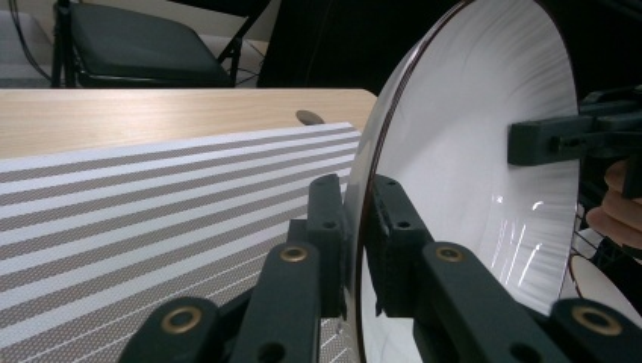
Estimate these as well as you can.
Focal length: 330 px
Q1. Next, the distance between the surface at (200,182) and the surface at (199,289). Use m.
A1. About 0.114 meters.

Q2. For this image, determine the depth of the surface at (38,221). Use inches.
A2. About 9.0 inches.

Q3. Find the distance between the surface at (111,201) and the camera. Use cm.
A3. About 26.4 centimeters.

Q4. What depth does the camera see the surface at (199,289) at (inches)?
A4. About 9.5 inches.

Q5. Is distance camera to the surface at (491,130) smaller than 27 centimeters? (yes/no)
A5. Yes.

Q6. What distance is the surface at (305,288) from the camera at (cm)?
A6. About 6.1 centimeters.

